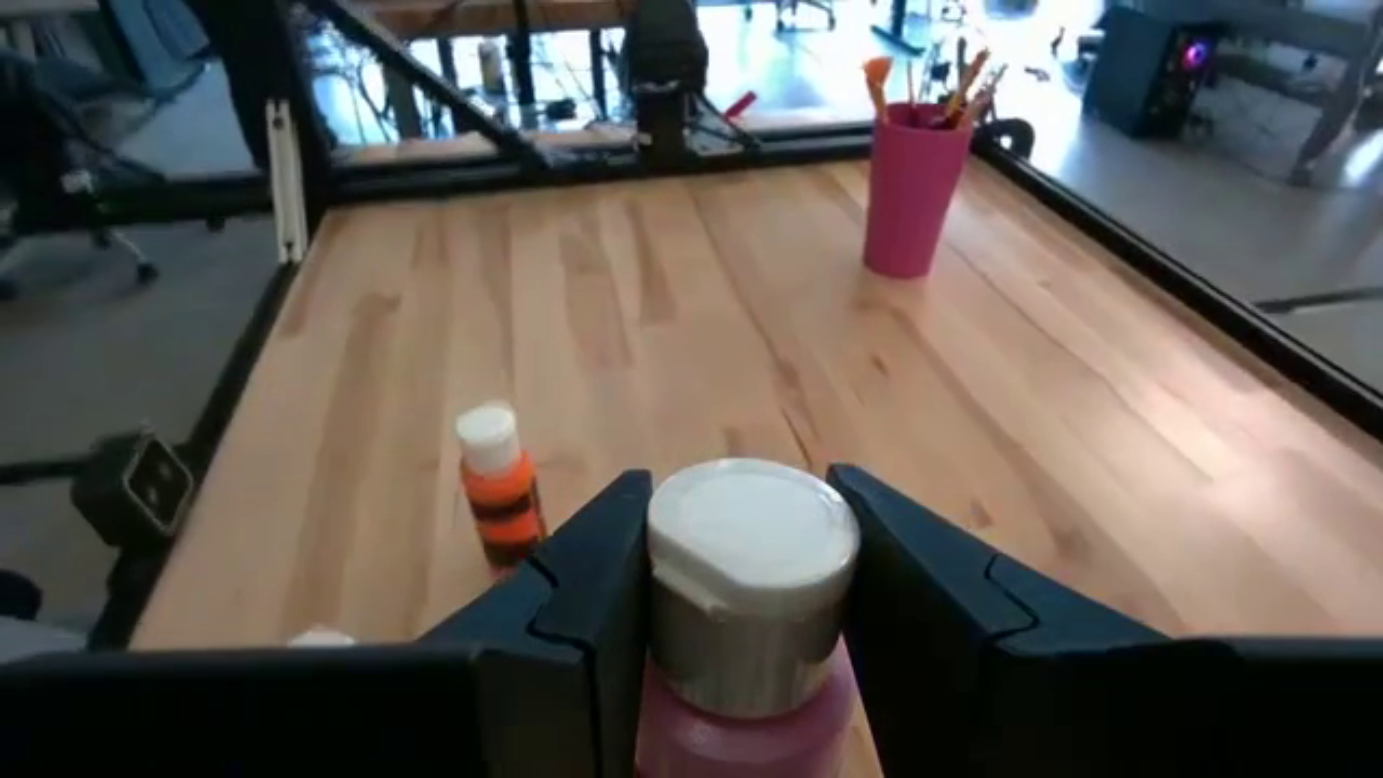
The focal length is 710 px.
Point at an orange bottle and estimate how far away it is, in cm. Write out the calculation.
Location: (498, 463)
Edges: (467, 496), (534, 472)
Apparent size = √((534 - 467)² + (496 - 472)²) = 71 px
Actual size ≈ 3.2 cm
Distance = focal length × actual size / apparent size = 710 × 3.2 / 71 = 32.0 cm
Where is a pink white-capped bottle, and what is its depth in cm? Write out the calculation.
Location: (750, 521)
Edges: (651, 617), (839, 622)
Apparent size = √((839 - 651)² + (622 - 617)²) = 188 px
Actual size ≈ 2.3 cm
Distance = focal length × actual size / apparent size = 710 × 2.3 / 188 = 8.7 cm
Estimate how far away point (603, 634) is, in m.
0.06
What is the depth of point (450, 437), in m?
0.45
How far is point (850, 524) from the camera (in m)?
0.09
